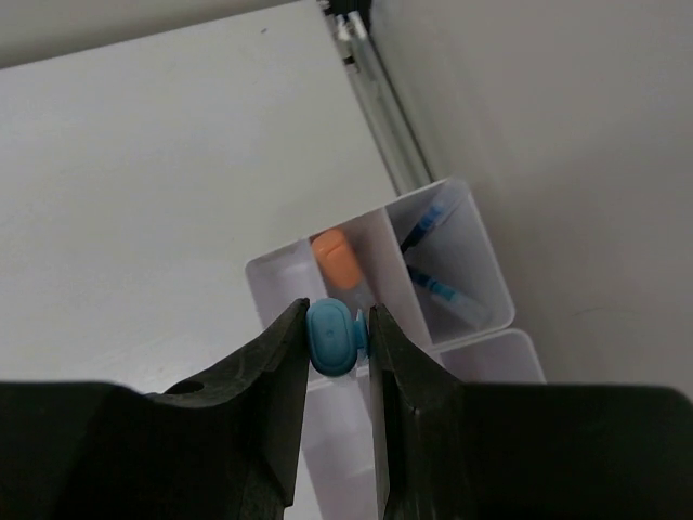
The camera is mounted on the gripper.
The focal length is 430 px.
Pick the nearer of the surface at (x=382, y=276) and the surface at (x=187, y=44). surface at (x=382, y=276)
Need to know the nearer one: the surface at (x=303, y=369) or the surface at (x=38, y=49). surface at (x=303, y=369)
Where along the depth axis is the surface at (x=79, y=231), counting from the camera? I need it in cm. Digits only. 34.9
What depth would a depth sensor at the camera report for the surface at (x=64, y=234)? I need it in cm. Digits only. 34.7
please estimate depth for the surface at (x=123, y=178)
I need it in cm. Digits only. 36.2
